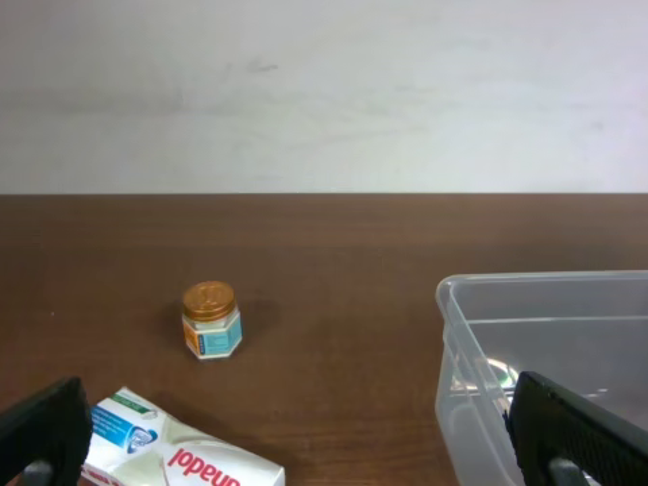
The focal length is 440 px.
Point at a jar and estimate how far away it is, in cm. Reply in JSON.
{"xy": [211, 312], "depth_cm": 32.3}
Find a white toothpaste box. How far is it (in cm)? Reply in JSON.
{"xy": [150, 451], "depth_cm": 23.8}
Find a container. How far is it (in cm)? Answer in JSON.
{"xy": [624, 332], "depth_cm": 28.7}
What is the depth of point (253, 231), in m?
0.533
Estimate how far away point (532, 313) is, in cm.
28.1
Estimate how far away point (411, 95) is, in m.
0.568
